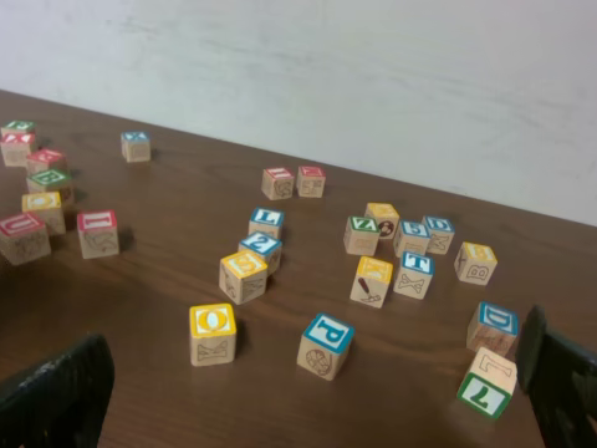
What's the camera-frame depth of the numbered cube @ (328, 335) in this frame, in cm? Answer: 28.2 centimeters
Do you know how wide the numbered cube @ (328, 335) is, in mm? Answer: 33 millimeters
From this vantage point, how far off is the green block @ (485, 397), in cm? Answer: 28.3 centimeters
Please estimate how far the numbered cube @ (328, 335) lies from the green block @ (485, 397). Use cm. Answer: 12.0 centimeters
